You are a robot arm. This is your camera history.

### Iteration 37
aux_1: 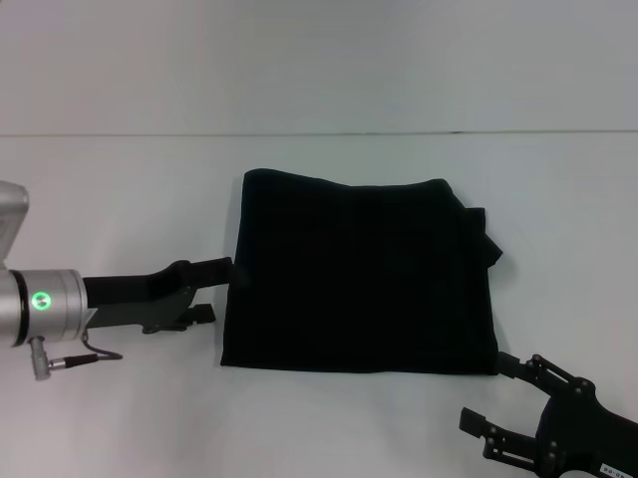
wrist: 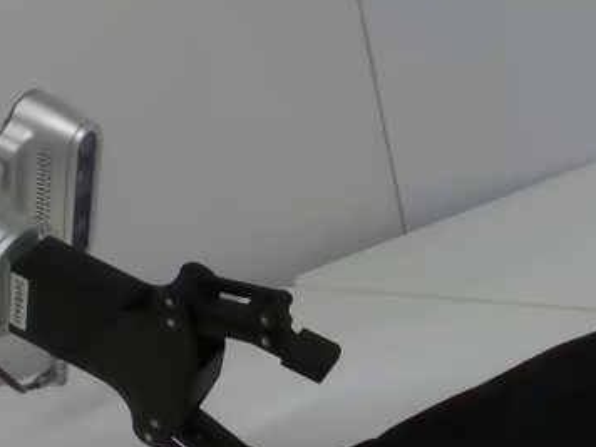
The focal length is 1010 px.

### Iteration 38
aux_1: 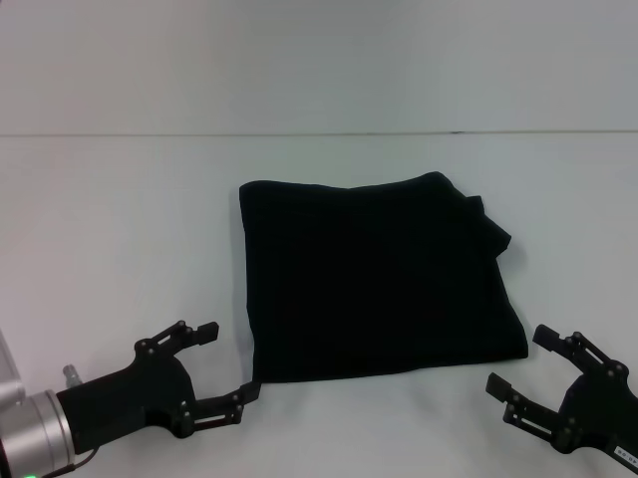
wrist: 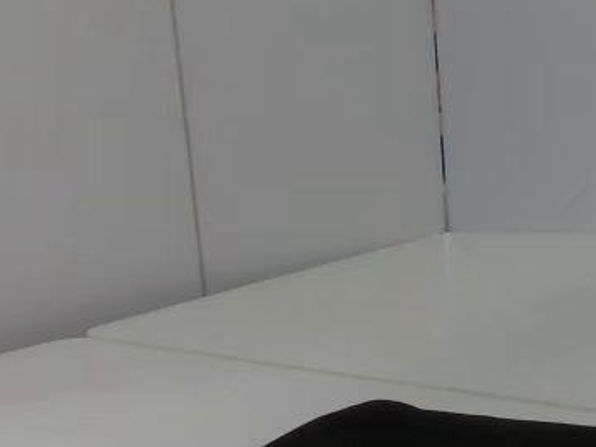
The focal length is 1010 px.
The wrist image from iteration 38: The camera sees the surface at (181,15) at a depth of 104 centimetres.
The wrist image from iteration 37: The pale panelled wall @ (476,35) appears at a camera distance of 110 centimetres.
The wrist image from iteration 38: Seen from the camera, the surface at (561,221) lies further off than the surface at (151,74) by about 17 centimetres.
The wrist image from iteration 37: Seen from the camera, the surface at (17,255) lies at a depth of 44 centimetres.
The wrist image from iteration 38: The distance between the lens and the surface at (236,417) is 61 centimetres.
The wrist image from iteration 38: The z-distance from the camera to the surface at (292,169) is 114 centimetres.
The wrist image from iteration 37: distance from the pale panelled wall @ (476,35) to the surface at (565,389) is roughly 65 centimetres
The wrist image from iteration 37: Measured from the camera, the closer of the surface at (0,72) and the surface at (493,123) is the surface at (0,72).
